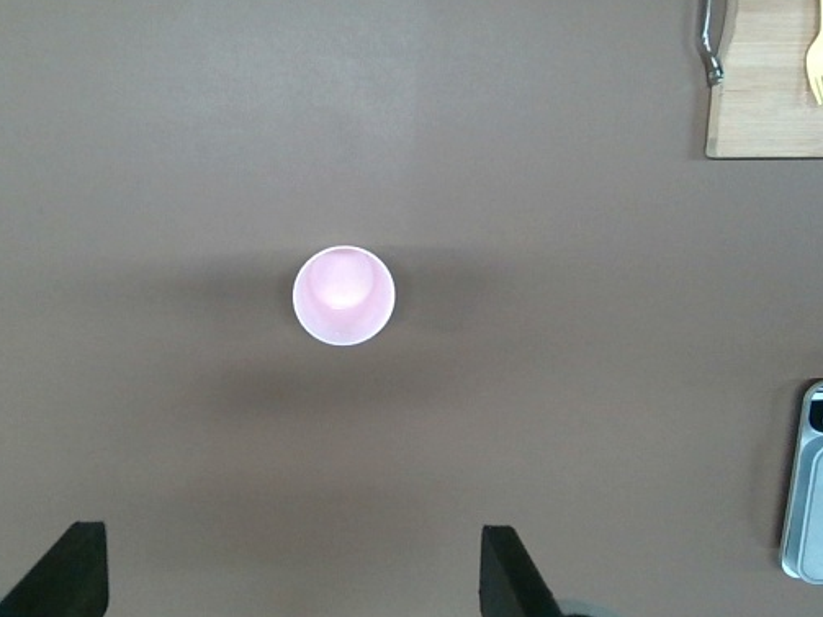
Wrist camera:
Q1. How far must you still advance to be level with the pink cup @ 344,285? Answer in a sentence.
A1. In the pointing direction, the distance still to close between the jaws and the pink cup @ 344,285 is 39.0 centimeters.

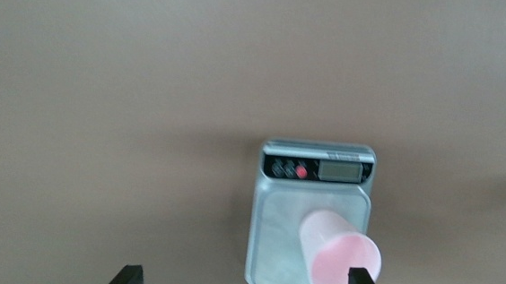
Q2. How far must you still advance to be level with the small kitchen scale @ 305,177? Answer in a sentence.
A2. In the pointing direction, the distance still to close between the jaws and the small kitchen scale @ 305,177 is 26.6 centimeters.

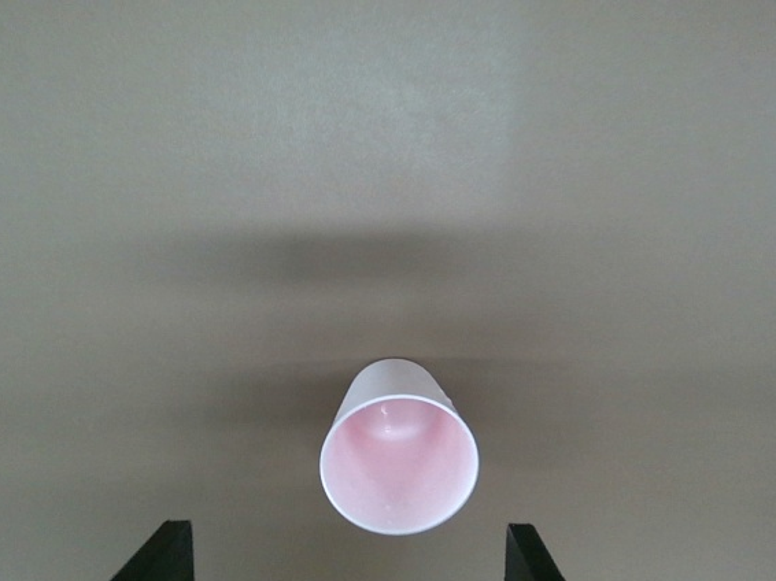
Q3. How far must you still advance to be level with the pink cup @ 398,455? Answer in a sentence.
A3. In the pointing direction, the distance still to close between the jaws and the pink cup @ 398,455 is 16.3 centimeters.

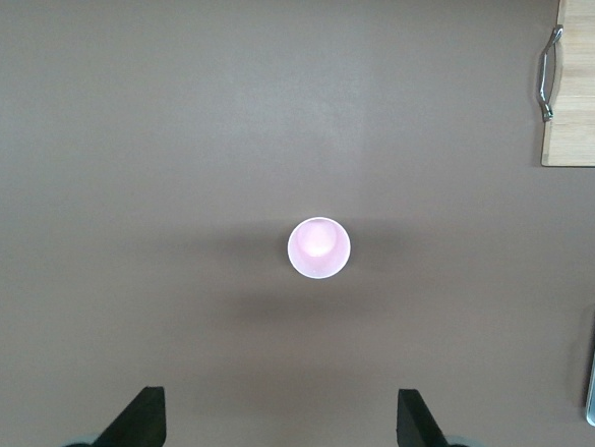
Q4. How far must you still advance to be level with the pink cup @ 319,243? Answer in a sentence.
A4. In the pointing direction, the distance still to close between the jaws and the pink cup @ 319,243 is 39.6 centimeters.

